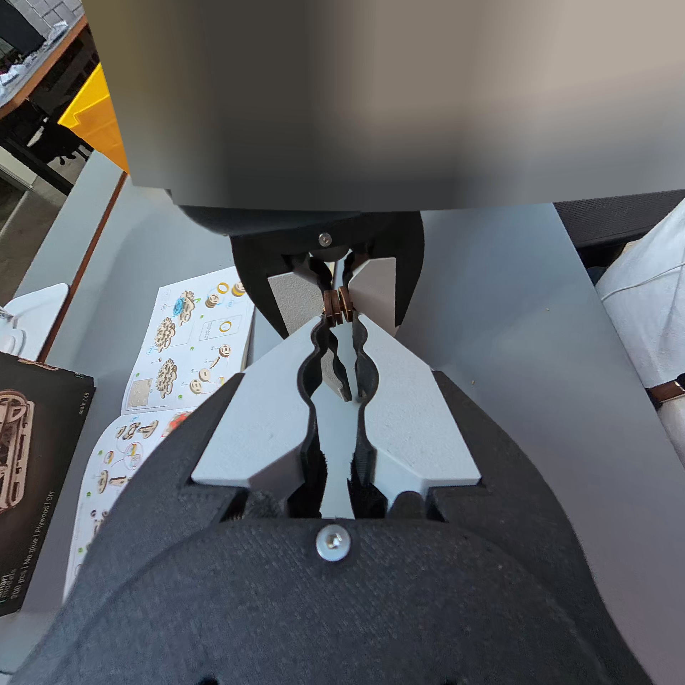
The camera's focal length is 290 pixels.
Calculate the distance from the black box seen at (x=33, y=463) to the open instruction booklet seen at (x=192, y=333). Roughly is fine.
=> 7 in
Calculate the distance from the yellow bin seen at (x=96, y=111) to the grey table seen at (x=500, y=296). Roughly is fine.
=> 23 in
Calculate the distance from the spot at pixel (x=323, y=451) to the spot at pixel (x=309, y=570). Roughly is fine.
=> 6 in
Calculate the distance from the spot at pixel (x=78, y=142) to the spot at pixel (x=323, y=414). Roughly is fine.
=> 122 in
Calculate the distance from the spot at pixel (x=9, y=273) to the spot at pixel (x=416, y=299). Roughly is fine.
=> 156 in
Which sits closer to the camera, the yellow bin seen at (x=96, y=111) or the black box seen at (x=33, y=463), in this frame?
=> The black box
